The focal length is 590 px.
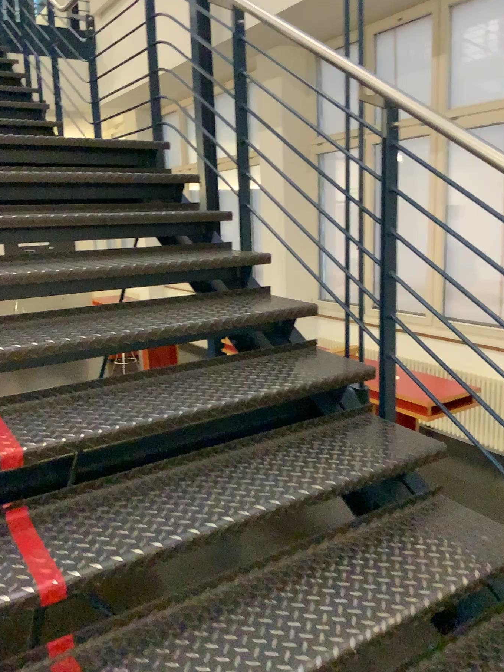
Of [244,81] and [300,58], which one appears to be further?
[244,81]

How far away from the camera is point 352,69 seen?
1.72m

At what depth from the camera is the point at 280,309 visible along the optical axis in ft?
6.91

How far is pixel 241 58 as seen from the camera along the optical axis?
245cm

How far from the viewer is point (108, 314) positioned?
6.16 ft

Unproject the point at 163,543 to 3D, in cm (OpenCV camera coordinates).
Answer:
(-19, 44, 128)

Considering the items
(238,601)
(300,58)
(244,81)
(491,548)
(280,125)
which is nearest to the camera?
(238,601)

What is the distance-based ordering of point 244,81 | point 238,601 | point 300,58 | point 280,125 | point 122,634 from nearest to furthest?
1. point 122,634
2. point 238,601
3. point 300,58
4. point 280,125
5. point 244,81

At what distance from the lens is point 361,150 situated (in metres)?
1.99

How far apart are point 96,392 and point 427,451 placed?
0.97m

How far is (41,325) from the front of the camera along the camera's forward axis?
175 centimetres

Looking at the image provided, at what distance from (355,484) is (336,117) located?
4.08 ft

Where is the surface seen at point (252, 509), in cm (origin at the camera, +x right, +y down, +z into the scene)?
(0, 41, 139)

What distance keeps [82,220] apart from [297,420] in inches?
43.3

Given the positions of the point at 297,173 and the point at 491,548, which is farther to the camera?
the point at 297,173

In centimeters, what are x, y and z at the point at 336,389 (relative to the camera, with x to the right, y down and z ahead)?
(29, 18, 203)

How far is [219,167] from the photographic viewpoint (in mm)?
2605

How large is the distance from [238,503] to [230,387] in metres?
0.41

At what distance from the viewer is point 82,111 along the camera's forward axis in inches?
157

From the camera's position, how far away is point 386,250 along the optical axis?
6.28 feet

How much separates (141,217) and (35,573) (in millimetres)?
1511

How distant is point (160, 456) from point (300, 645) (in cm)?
68

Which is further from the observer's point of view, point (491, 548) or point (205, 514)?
point (491, 548)
